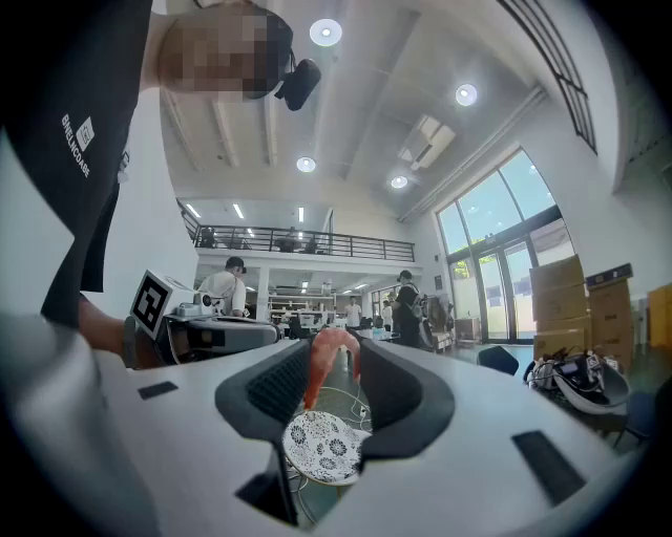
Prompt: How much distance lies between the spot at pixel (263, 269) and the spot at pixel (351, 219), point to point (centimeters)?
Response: 352.1 cm.

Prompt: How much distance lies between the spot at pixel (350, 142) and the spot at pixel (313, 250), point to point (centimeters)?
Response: 378.0 cm.

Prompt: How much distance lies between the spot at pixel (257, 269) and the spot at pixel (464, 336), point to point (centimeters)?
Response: 624.6 cm.

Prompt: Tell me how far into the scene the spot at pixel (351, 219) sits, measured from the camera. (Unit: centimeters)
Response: 574.6 cm.

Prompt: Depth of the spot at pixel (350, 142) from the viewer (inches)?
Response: 170.3 in.

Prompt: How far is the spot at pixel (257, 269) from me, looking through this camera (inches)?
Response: 176.4 in.

